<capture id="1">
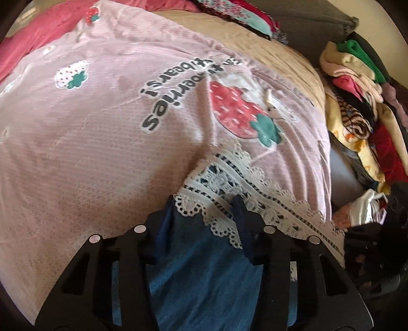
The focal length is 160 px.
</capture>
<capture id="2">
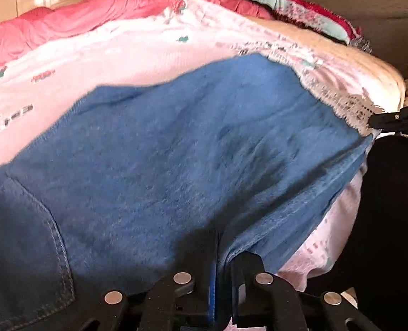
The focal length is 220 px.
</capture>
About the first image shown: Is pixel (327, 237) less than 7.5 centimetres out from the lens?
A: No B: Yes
A: No
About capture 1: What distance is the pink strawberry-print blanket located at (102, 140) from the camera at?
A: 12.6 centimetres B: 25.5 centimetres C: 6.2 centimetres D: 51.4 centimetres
A: 12.6 centimetres
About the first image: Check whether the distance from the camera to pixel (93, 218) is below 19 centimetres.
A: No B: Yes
B: Yes
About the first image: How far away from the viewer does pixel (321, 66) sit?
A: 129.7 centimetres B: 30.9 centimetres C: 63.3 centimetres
C: 63.3 centimetres
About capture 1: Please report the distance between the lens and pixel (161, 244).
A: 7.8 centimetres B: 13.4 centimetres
A: 7.8 centimetres
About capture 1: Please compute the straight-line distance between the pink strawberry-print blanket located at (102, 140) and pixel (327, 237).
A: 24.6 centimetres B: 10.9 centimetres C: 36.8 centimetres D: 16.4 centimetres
A: 24.6 centimetres
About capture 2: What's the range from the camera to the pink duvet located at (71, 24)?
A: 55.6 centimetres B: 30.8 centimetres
A: 55.6 centimetres
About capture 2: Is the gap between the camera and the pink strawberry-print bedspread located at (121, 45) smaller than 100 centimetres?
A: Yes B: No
A: Yes
